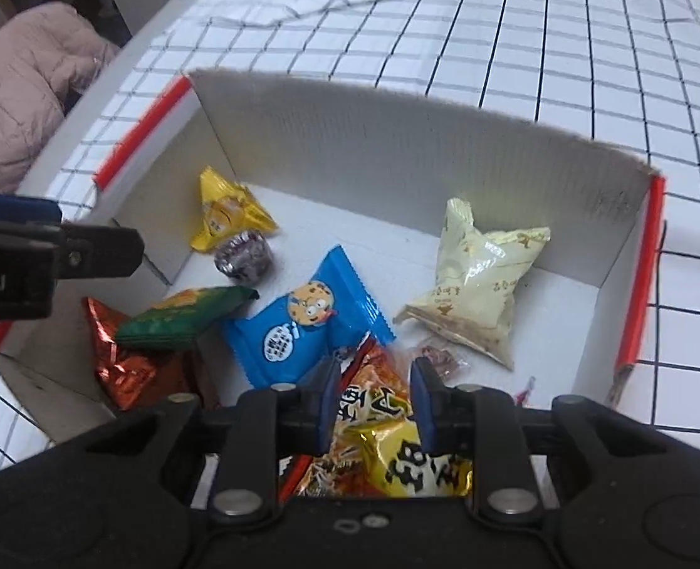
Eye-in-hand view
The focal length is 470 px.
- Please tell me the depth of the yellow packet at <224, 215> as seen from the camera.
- 30.4 cm
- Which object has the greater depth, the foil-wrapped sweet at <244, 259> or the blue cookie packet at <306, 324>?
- The foil-wrapped sweet
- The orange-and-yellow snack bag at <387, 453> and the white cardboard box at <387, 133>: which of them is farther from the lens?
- The white cardboard box
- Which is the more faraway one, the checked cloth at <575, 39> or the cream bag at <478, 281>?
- The checked cloth
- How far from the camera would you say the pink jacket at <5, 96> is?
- 71.4 cm
